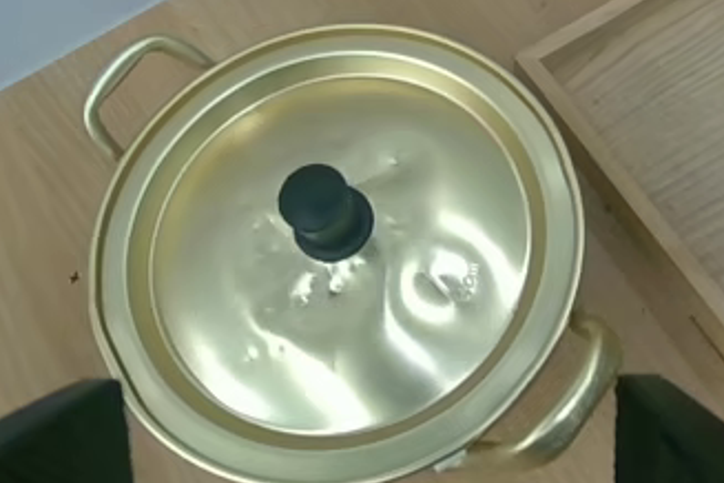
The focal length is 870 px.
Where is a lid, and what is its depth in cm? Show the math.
Pixel: (404, 269)
Edges: (89, 293), (580, 223)
Size in pixels = √((580 − 89)² + (293 − 223)²) = 496 px
True size ≈ 16.8 cm
Depth = focal length × true size / size in pixels = 870 × 16.8 / 496 = 29.5 cm
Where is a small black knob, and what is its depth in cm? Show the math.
Pixel: (326, 209)
Edges: (287, 177), (359, 249)
Size in pixels = √((359 − 287)² + (249 − 177)²) = 102 px
True size ≈ 3.4 cm
Depth = focal length × true size / size in pixels = 870 × 3.4 / 102 = 29.0 cm
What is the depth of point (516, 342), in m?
0.272
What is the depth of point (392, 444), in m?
0.263
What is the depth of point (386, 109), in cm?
31.6
